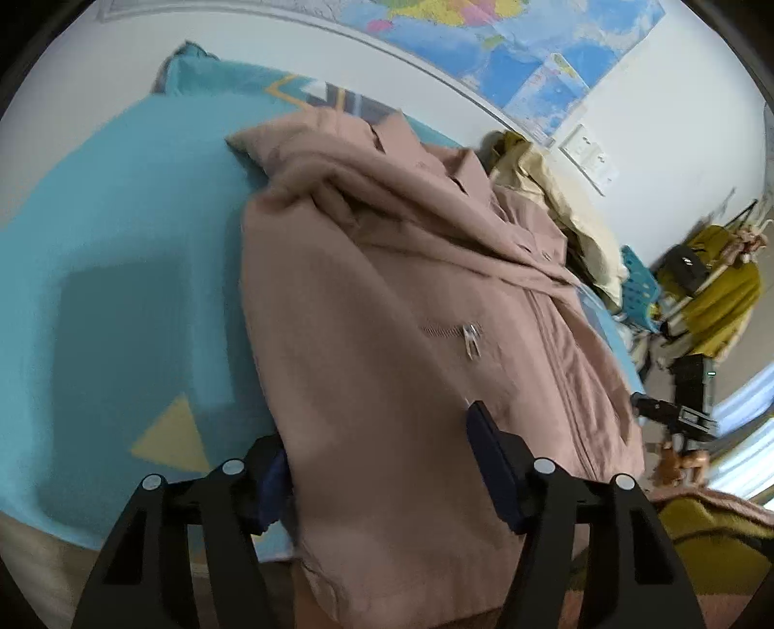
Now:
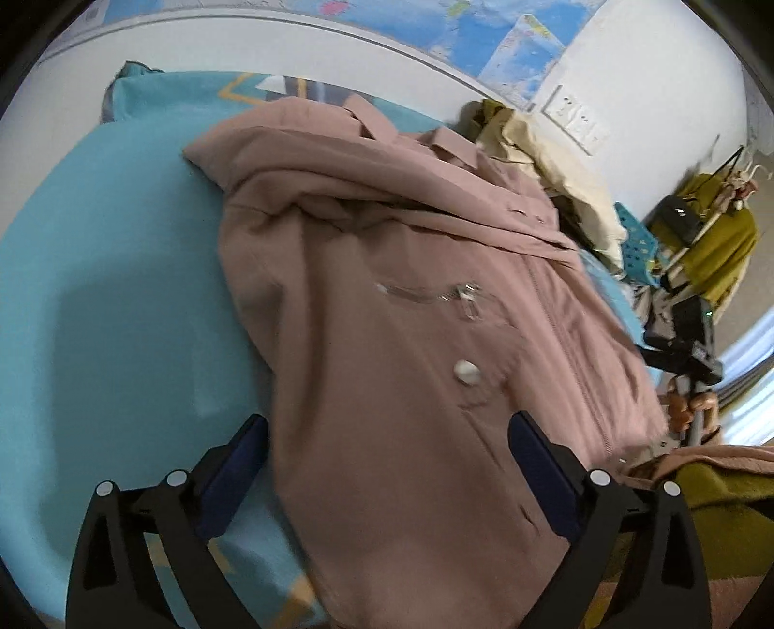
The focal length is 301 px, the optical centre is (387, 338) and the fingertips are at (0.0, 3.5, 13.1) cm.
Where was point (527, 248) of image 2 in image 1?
[531, 282]
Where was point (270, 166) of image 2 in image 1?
[303, 167]
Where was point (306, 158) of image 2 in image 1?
[338, 164]
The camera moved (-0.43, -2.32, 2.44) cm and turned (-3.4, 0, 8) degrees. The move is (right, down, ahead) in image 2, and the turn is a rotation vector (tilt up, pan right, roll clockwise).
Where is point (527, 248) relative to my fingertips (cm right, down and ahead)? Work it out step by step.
Match in image 1: (531, 282)
Lens distortion: too large to triangulate
Depth ≈ 28.6 cm
Right of the camera ≈ 14.9 cm
Down from the camera ≈ -9.6 cm
Offset = (right, down, depth) - fingertips = (14.9, -9.6, 28.6) - (0.0, 3.5, 13.1) = (14.9, -13.1, 15.5) cm
Between the fingers? no
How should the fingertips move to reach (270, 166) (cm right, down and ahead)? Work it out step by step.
Match in image 1: (303, 167)
Lens distortion: too large to triangulate
Depth ≈ 16.1 cm
Right of the camera ≈ -7.5 cm
Down from the camera ≈ -11.2 cm
Offset = (right, down, depth) - fingertips = (-7.5, -11.2, 16.1) - (0.0, 3.5, 13.1) = (-7.5, -14.7, 3.0) cm
Between the fingers? no
